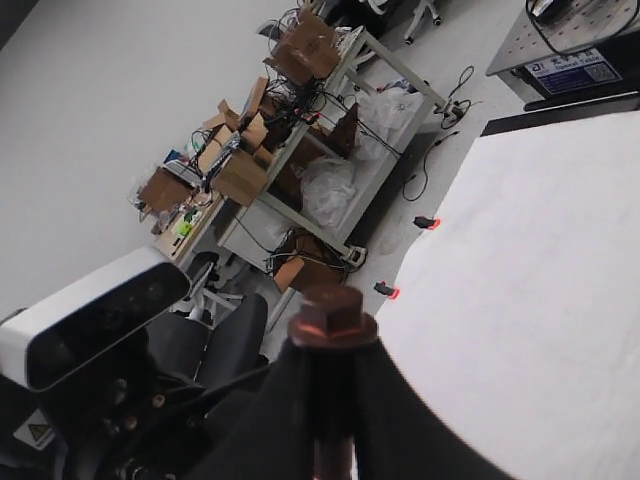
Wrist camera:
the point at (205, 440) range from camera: 162 mm
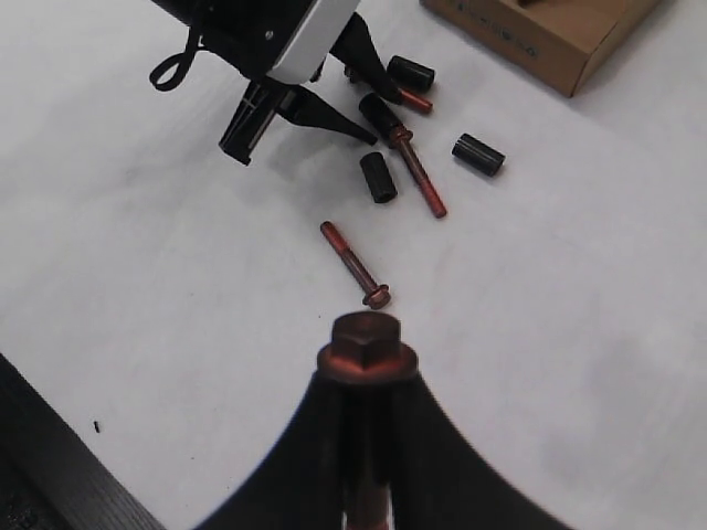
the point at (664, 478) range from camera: 318 mm
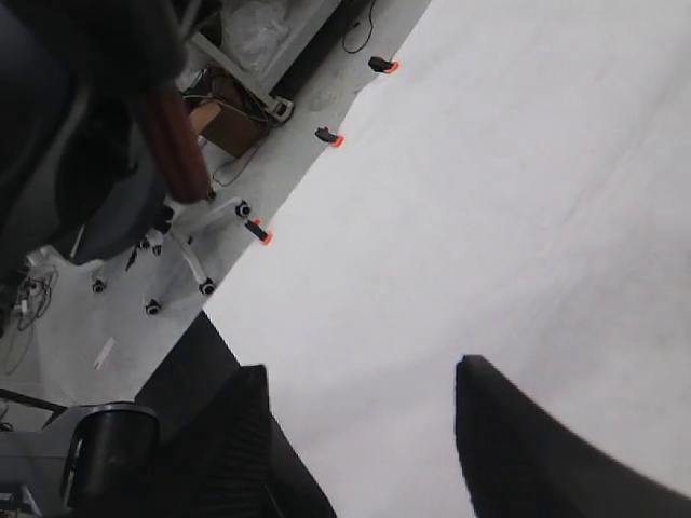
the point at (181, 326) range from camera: 2304 mm
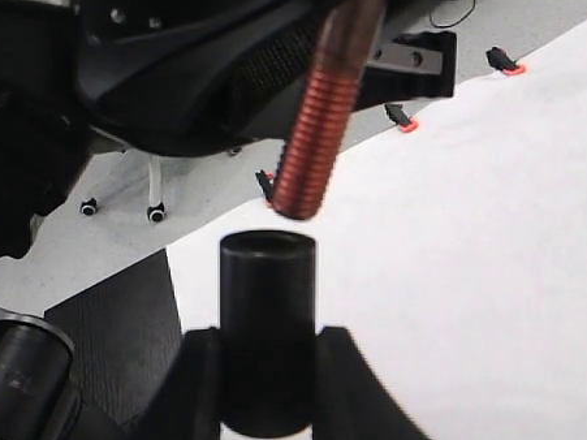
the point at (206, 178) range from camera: 2362 mm
